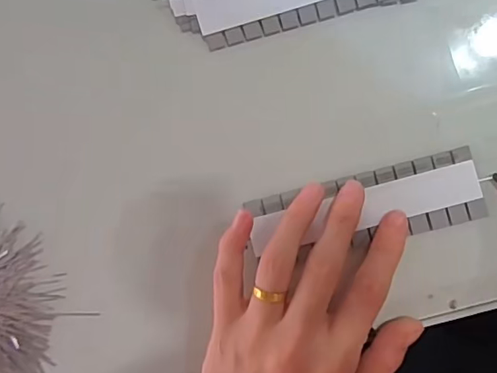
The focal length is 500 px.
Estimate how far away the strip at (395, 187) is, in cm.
27.0
